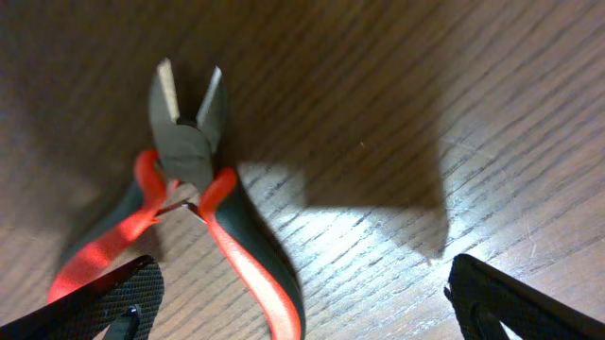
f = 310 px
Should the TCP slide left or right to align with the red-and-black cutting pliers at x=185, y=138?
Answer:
Left
